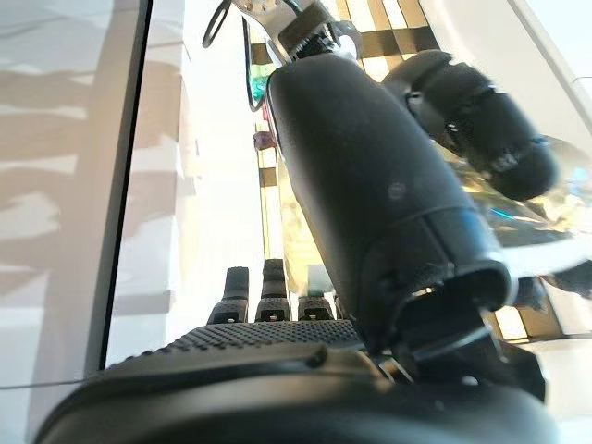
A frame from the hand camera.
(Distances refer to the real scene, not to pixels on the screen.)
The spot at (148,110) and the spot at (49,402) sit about 10 inches from each other.
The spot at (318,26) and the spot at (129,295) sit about 9 inches from each other.
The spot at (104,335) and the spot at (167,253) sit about 3 inches from each other.
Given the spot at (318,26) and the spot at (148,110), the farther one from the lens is the spot at (148,110).
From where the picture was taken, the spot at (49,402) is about 8 inches away.
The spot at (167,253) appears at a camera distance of 9 inches.
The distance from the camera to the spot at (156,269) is 9 inches.
